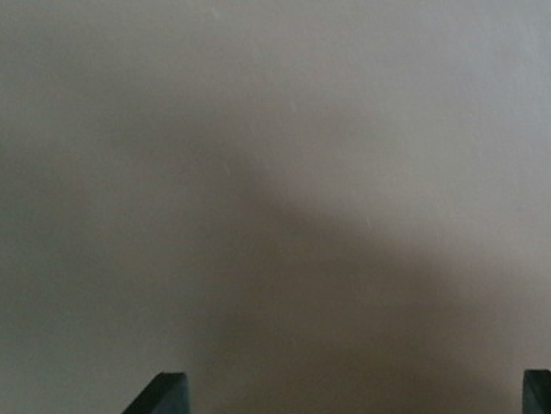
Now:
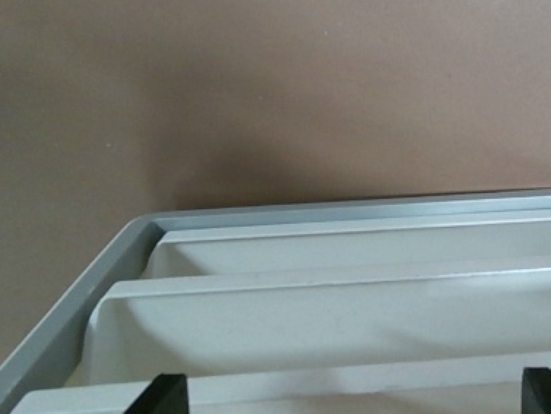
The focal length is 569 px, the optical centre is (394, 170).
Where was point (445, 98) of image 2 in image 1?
[454, 350]
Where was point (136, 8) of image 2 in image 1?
[193, 267]
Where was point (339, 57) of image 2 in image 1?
[365, 314]
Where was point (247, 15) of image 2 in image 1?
[289, 277]
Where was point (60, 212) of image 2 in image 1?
out of view
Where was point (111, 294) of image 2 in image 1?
out of view
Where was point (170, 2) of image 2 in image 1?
[223, 264]
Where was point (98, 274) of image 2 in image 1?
out of view
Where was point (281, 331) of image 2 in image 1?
out of view
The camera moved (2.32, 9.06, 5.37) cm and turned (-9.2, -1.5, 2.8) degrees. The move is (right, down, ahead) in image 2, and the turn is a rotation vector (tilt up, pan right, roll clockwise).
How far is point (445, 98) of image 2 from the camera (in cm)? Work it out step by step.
Same point in image 1: (454, 350)
Lens distortion: small
With the camera's turn undone = (454, 350) rotated by (9.2, 1.5, -2.8) degrees = (473, 251)
Parallax in y = 251 - 98 = 153 px
Pixels from centre = 251 - 170 = 81 px
Depth = (focal length * move down - pixels from centre * move ahead) / parallax = (569 * 9.06 - 81 * 5.37) / 153 = (5155.14 - 434.97) / 153 = 4720.17 / 153 = 30.9 cm
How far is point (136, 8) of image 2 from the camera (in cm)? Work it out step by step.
Same point in image 1: (193, 267)
Lens distortion: small
With the camera's turn undone = (193, 267) rotated by (9.2, 1.5, -2.8) degrees = (215, 183)
Parallax in y = 183 - 8 = 175 px
Pixels from centre = 183 - 170 = 13 px
Depth = (focal length * move down - pixels from centre * move ahead) / parallax = (569 * 9.06 - 13 * 5.37) / 175 = (5155.14 - 69.81) / 175 = 5085.33 / 175 = 29.1 cm
